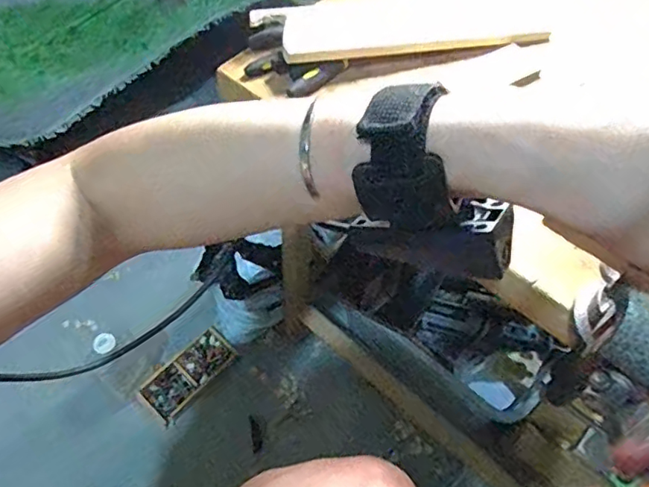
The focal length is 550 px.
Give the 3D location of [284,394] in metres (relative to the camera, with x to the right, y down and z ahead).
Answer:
(-0.072, 0.259, 0.932)

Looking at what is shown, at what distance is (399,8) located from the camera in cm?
50.0

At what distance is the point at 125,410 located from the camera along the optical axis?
901 millimetres

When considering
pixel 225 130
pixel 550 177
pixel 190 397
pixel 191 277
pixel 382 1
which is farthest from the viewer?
pixel 190 397

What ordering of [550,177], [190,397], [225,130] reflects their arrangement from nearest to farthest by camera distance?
1. [550,177]
2. [225,130]
3. [190,397]

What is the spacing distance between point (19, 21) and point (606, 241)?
883mm

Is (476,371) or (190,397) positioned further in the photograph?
(190,397)

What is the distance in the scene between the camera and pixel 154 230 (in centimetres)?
26.1

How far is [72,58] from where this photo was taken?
930 millimetres

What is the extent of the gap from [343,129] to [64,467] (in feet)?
2.90

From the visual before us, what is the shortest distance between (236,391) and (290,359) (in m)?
0.10

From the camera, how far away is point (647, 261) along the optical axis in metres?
0.20

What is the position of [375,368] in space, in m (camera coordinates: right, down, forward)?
(0.077, 0.198, 0.877)

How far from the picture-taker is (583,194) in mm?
197

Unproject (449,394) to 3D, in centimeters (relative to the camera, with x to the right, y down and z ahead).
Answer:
(18.4, 22.7, 84.4)

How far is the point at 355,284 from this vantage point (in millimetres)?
795

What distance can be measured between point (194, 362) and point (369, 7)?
0.66m

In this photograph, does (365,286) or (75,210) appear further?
(365,286)

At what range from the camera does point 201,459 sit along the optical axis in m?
0.90

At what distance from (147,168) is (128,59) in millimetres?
891

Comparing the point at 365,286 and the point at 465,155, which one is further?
the point at 365,286

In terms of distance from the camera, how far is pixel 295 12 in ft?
1.49

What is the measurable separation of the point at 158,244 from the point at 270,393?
0.71 meters
